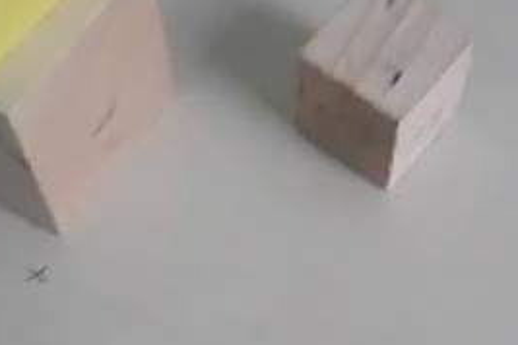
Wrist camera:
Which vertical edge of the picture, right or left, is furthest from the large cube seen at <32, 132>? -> right
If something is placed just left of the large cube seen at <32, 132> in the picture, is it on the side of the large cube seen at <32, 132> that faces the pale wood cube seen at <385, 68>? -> no
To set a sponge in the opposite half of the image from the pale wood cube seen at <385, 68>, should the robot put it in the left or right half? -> left
